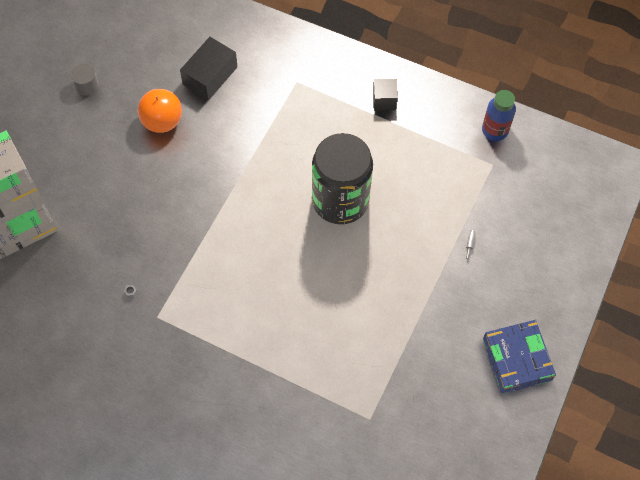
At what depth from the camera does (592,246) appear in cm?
160.3

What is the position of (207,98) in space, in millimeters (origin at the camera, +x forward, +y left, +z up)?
(1697, 178, 223)

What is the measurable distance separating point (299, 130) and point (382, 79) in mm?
152

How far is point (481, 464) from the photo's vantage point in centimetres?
146.5

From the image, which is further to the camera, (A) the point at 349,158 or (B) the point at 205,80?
(B) the point at 205,80

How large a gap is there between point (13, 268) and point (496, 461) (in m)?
0.75

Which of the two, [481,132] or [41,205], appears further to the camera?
[481,132]

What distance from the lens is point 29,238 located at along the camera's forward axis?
5.182ft

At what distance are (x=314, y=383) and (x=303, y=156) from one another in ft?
1.19

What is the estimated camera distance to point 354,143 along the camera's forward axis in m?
1.52

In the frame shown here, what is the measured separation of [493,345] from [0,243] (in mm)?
718

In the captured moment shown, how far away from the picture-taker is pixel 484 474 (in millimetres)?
1460

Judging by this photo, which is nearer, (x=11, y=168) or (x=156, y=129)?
(x=11, y=168)

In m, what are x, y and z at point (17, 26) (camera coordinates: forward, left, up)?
(1.757, 0.494, 0.349)

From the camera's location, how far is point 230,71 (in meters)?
1.71

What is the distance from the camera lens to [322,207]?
62.09 inches

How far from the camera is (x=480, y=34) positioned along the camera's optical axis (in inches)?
109.68
